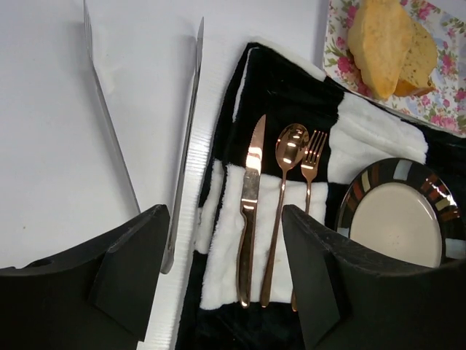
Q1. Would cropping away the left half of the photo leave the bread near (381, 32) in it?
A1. yes

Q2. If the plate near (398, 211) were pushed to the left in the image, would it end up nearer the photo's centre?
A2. yes

